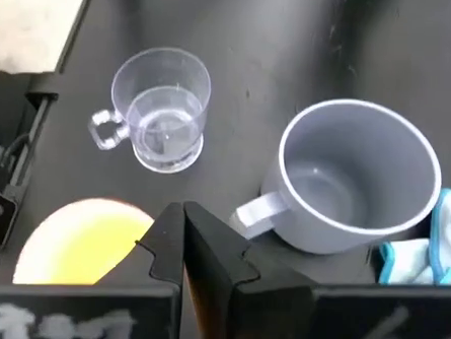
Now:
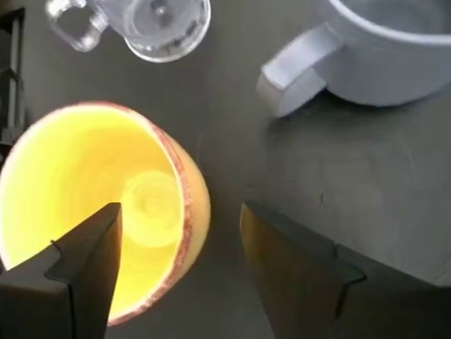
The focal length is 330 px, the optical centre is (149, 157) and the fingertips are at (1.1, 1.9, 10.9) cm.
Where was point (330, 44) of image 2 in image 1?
[281, 206]
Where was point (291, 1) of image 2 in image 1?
[258, 158]
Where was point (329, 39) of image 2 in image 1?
[281, 202]
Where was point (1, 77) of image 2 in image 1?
[20, 142]
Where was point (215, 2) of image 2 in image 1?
[207, 142]
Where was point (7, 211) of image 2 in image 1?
[32, 258]
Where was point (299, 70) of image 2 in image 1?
[259, 218]
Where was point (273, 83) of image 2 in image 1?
[242, 222]
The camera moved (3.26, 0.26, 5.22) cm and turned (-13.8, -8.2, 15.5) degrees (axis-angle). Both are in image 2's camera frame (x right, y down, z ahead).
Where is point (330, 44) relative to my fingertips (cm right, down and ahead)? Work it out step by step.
Match in image 1: (281, 206)
Lens distortion: small
Corrected for the turn = (281, 206) rotated by (13.8, 8.2, -15.5) degrees = (338, 81)
Disparity in y = 81 - 44 = 37 px
Pixels from centre = 81 - 157 = -76 px
Depth = (focal length · move down - pixels from centre · move ahead) / disparity = (330 · 0.26 - (-76) · 5.22) / 37 = (85.8 - (-396.72)) / 37 = 482.52 / 37 = 13.0 cm
Right of the camera ≈ 7.2 cm
Down from the camera ≈ -4.6 cm
From the fingertips = (right, down, depth) - fingertips = (7.2, -4.6, 13.0) - (1.1, 1.9, 10.9) = (6.1, -6.5, 2.1) cm
Is that point where the fingertips would close? no
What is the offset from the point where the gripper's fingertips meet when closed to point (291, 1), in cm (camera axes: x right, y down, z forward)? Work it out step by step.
Match in image 1: (258, 158)
Lens distortion: small
Corrected for the turn = (258, 158) rotated by (13.8, 8.2, -15.5) degrees = (303, 36)
Disparity in y = 36 - 1 = 35 px
Pixels from centre = 36 - 157 = -121 px
Depth = (focal length · move down - pixels from centre · move ahead) / disparity = (330 · 0.26 - (-121) · 5.22) / 35 = (85.8 - (-631.62)) / 35 = 717.42 / 35 = 20.5 cm
Right of the camera = (x - centre x) · depth / focal length = (291 - 149) · 20.5 / 330 = 8.8 cm
Down from the camera = (y - centre y) · depth / focal length = (1 - 157) · 20.5 / 330 = -9.7 cm
From the fingertips = (right, down, depth) - fingertips = (8.8, -9.7, 20.5) - (1.1, 1.9, 10.9) = (7.7, -11.6, 9.6) cm
Is that point where the fingertips would close? no
